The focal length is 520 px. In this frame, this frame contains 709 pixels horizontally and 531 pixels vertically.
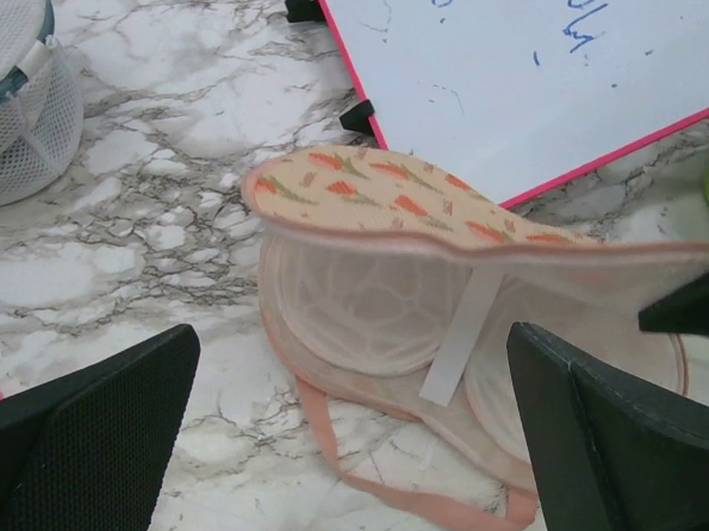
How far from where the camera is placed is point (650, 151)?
488 mm

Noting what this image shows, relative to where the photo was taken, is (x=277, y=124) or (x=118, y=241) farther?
(x=277, y=124)

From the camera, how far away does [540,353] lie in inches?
4.79

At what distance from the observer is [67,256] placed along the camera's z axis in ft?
1.333

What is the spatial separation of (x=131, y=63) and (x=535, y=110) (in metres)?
0.367

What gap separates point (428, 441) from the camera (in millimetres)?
363

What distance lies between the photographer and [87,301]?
392 millimetres

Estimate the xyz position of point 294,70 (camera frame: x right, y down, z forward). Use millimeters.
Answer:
(-57, -187, 499)

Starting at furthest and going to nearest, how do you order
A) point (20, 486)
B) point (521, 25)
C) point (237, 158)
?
point (237, 158), point (521, 25), point (20, 486)

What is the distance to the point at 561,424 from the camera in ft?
0.353

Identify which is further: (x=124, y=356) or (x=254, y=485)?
(x=254, y=485)

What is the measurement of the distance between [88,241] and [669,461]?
0.428m

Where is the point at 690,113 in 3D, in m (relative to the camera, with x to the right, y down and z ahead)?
(0.238, -0.107, 0.352)

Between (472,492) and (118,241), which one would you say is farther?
(118,241)

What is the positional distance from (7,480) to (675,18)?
1.511 ft

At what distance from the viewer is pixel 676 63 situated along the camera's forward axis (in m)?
0.362

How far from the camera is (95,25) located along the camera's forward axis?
0.507 m

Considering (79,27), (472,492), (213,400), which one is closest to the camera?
(472,492)

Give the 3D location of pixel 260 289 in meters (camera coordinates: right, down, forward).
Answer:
(-0.070, 0.018, 0.388)

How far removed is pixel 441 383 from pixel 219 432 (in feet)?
0.515

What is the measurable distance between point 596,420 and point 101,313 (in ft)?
1.238

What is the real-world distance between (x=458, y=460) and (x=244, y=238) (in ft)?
0.770

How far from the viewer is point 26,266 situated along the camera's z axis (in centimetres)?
40.1
